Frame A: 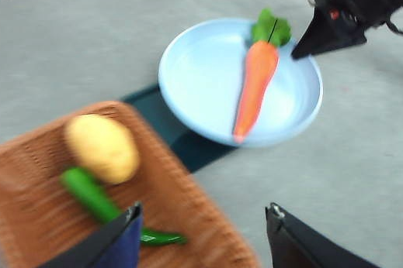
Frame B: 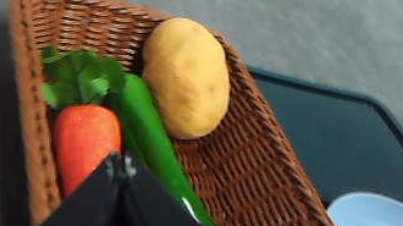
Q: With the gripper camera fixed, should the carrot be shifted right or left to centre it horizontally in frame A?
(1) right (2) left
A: (2)
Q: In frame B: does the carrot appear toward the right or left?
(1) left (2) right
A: (1)
